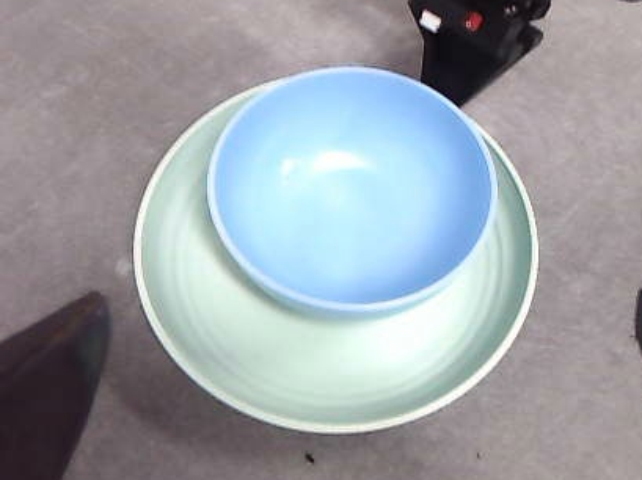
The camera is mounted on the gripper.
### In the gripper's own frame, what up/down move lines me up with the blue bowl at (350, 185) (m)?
Down by 0.087 meters

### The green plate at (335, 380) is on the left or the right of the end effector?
Left

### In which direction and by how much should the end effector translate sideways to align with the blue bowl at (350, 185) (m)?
Left by 0.015 meters

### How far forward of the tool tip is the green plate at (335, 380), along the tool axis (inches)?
Approximately 5.7 inches

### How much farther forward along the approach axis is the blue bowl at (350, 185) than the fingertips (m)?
Approximately 0.243 meters

